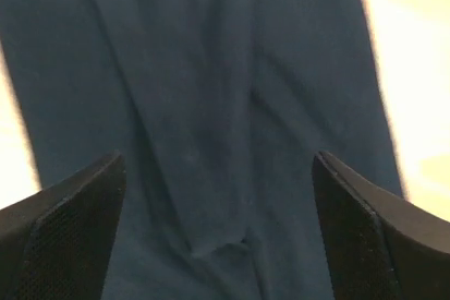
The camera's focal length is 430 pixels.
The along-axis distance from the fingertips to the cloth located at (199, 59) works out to 3.7 in.
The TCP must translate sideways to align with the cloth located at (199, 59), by 0.5 in to the left.
